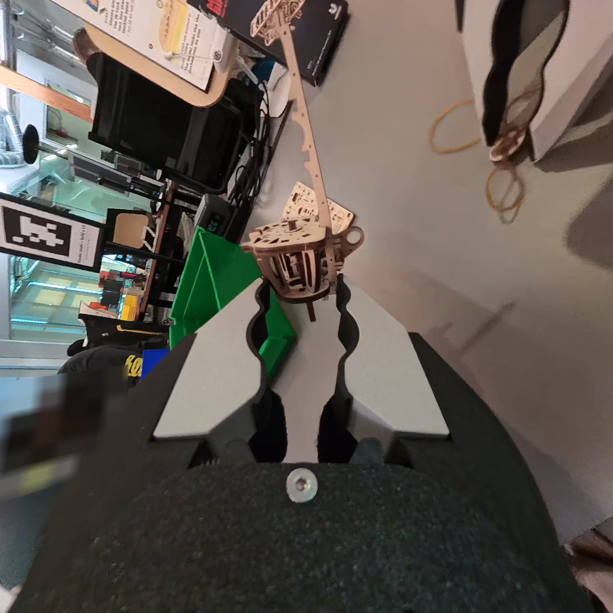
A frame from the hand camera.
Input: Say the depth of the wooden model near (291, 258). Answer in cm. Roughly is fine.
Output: 12 cm
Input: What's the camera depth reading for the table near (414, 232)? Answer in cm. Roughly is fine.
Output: 22 cm
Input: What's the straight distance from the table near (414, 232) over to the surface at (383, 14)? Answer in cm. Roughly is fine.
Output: 29 cm
